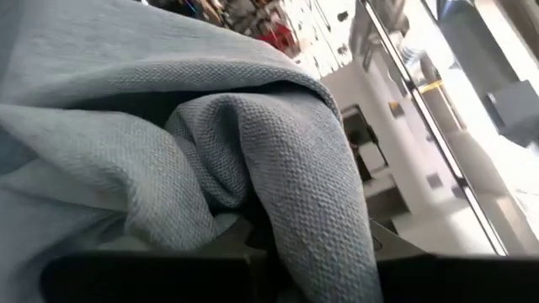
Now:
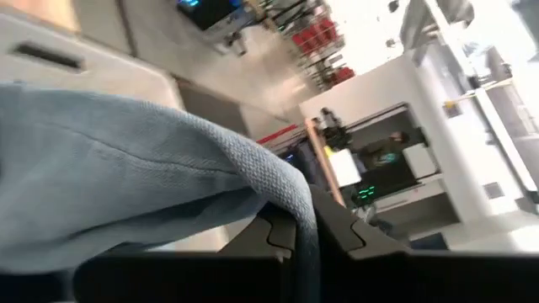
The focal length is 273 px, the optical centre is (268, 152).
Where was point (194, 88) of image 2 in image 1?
hidden
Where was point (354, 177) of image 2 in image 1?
hidden
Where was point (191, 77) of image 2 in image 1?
hidden
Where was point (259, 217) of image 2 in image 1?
on the gripper
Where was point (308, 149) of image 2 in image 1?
hidden
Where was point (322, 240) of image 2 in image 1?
on the gripper
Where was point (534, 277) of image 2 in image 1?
on the gripper
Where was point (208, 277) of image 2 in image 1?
on the gripper
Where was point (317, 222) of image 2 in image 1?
on the gripper
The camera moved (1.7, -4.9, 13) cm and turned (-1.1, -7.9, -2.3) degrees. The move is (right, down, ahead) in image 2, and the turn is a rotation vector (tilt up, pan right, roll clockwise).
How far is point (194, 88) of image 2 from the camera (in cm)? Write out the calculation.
In image 1: hidden, so can't triangulate
Depth ≈ 245.3 cm
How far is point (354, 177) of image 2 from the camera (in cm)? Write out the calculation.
In image 1: hidden, so can't triangulate
Depth ≈ 280.0 cm
